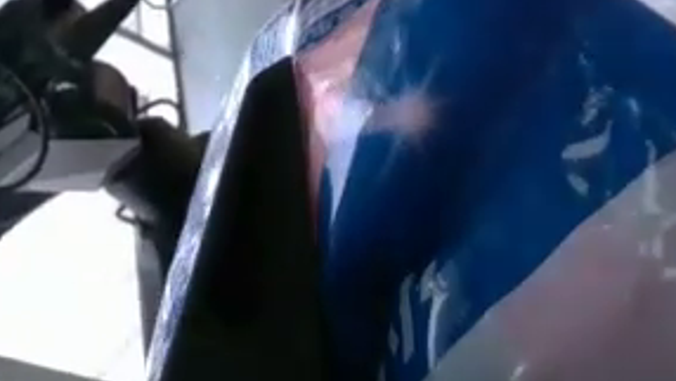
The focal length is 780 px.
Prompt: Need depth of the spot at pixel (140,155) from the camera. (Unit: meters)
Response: 0.650 meters

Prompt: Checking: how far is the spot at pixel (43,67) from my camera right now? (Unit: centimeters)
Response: 57.1 centimeters

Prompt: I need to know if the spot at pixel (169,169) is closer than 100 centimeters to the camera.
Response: Yes

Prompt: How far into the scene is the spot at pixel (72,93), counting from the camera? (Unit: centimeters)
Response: 59.1 centimeters

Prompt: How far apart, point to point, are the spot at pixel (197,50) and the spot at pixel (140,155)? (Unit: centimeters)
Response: 259.8 centimeters

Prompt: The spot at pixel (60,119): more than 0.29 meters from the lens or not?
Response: Yes

